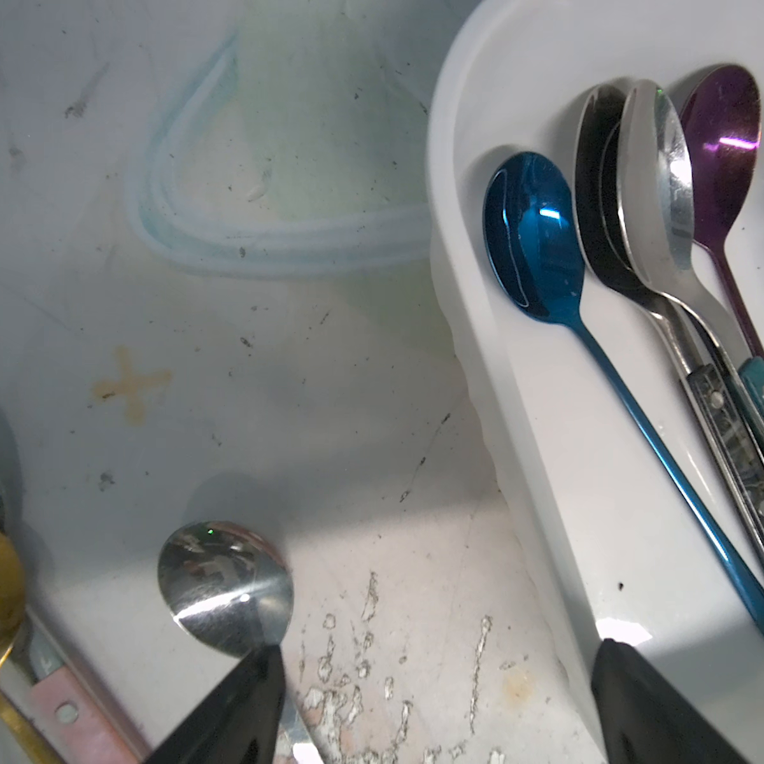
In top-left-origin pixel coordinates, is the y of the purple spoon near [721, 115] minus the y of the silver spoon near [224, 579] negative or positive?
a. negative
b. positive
a

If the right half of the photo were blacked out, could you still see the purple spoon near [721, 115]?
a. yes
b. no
b

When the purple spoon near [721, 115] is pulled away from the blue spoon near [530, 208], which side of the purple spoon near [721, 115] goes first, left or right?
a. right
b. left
a

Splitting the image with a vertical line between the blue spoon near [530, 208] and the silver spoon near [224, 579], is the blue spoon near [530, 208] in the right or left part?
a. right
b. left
a

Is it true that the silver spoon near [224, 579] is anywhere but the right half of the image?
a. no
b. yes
b

